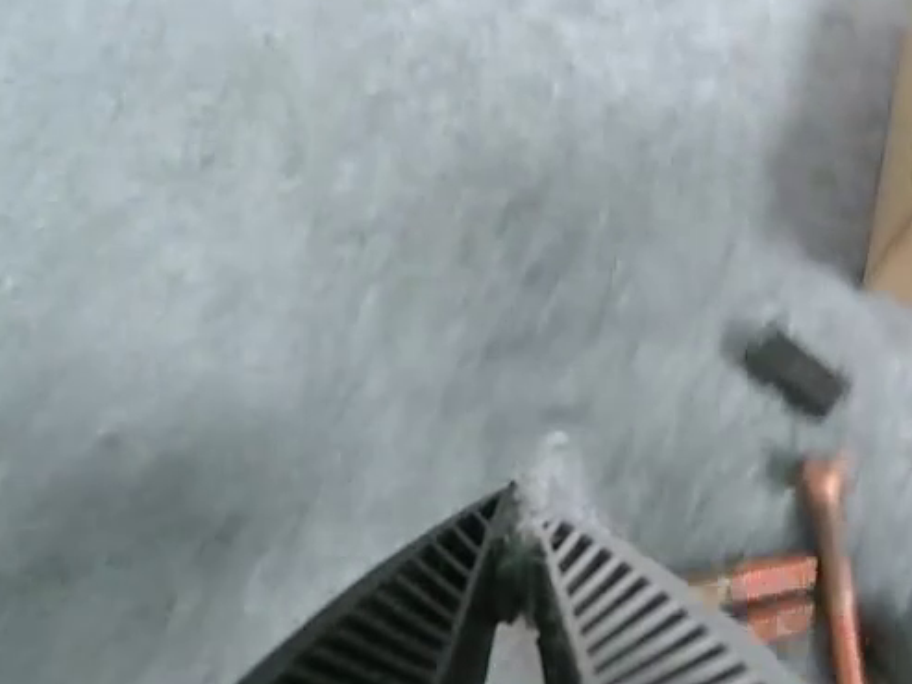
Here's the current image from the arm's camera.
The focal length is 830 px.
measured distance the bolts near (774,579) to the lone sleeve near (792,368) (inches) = 2.7
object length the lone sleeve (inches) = 1.3
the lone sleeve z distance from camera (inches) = 10.5
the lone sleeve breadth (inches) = 0.6
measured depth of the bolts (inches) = 9.5
